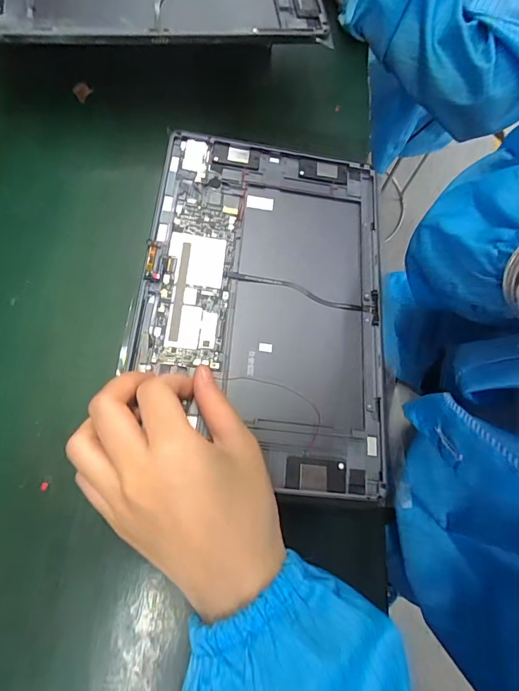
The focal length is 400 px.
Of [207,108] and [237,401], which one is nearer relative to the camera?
[237,401]

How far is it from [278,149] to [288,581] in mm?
293

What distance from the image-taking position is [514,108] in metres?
0.386

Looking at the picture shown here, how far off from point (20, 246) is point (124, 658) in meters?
0.276

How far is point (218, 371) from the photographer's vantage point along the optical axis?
0.848 ft

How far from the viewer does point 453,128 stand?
1.350 feet

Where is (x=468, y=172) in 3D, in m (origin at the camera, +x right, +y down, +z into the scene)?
(0.180, -0.151, 0.347)

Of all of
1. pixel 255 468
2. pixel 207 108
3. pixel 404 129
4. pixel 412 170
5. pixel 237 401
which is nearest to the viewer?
pixel 255 468

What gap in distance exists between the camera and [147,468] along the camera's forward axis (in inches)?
7.29

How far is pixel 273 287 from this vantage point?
0.939 feet

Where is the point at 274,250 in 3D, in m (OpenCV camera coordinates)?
(0.011, -0.070, 0.294)

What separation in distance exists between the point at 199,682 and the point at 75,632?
0.087 meters

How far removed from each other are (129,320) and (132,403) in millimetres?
68

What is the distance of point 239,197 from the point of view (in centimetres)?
30.3

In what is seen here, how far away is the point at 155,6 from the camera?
287 mm

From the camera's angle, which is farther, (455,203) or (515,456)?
(455,203)

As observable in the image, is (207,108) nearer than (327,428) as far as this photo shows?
No

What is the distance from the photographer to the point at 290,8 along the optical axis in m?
0.306

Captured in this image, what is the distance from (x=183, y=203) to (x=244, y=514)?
0.214 m

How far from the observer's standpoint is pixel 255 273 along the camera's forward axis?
0.937 feet

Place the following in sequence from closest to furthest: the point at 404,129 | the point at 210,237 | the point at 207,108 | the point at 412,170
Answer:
the point at 210,237 → the point at 207,108 → the point at 404,129 → the point at 412,170

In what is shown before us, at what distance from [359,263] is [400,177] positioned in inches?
41.38

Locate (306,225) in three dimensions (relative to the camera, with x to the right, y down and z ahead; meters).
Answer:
(0.036, -0.093, 0.307)
